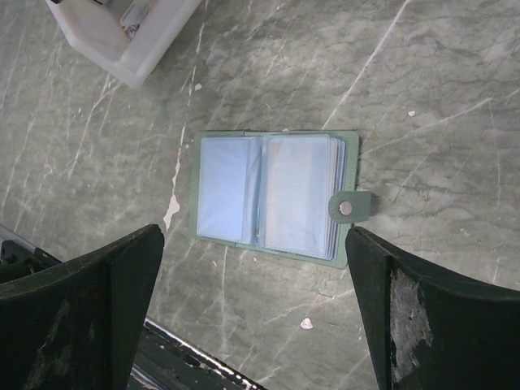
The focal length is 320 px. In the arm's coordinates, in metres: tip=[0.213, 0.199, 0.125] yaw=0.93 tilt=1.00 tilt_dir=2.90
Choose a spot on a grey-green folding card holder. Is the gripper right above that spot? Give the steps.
Grey-green folding card holder: at (347, 207)
Where the gripper would land: (335, 216)
Error right in the image: about 0.018 m
Error up in the image: about 0.008 m
Image right, in the arm's axes = (cos(yaw), sin(yaw)) = (cos(0.93), sin(0.93)) = (0.598, 0.802)
Image up, in the arm's axes = (-sin(yaw), cos(yaw)) = (-0.802, 0.598)
Move = error right * image right + error up * image up = 0.018 * (0.598, 0.802) + 0.008 * (-0.802, 0.598) = (0.004, 0.019) m
New position = tip + move = (0.213, 0.199) + (0.004, 0.019) = (0.217, 0.218) m
Distance to move = sqrt(0.004^2 + 0.019^2) = 0.019 m
Lined up (within 0.02 m)? 0.019 < 0.02, so yes
